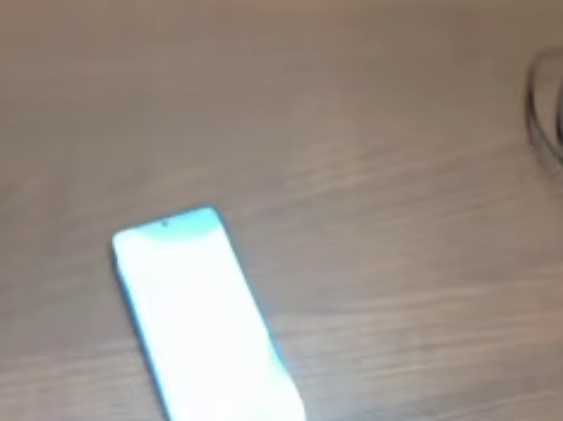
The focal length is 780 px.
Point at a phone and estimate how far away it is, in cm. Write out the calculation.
Position in the image: (231, 400)
Edges: (149, 365), (264, 325)
Size in pixels = √((264 - 149)² + (365 - 325)²) = 122 px
Real size ≈ 7.5 cm
Distance = focal length × real size / size in pixels = 780 × 7.5 / 122 = 48.0 cm
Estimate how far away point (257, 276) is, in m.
0.524
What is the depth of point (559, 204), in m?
0.634
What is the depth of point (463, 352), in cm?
53.6
